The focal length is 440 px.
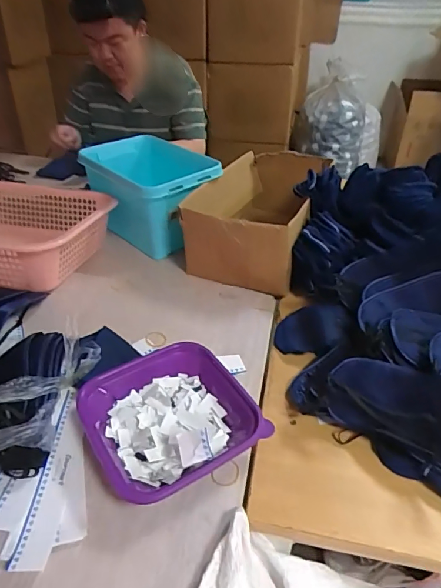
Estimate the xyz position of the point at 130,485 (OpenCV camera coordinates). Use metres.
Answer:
(-0.094, 0.200, 0.461)

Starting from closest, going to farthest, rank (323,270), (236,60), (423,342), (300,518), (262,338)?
(300,518), (423,342), (262,338), (323,270), (236,60)

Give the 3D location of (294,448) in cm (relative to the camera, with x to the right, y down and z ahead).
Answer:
(8.9, 18.8, 53.5)

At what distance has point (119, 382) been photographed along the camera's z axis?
57.2cm

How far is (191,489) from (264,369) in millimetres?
210

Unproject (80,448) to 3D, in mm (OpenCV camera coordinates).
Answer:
(-166, 183, 523)

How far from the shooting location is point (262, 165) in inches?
39.32

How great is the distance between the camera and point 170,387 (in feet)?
1.910

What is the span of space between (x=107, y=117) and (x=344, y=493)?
4.445 feet

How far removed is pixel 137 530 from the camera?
1.481 ft

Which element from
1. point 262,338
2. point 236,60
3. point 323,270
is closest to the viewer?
point 262,338

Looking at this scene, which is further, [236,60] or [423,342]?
[236,60]

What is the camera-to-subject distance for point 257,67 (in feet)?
7.672

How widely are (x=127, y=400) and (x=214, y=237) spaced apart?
326 mm

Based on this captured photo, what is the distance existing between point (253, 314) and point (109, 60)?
0.913m

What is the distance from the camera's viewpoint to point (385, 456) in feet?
1.714

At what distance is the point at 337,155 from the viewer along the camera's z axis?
2.534m

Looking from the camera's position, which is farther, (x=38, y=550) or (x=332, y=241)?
(x=332, y=241)

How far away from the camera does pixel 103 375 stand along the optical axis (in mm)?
561

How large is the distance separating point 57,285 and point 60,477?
358mm

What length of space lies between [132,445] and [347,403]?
26.2 cm

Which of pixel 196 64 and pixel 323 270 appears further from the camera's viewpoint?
pixel 196 64

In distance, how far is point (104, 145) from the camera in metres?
0.970
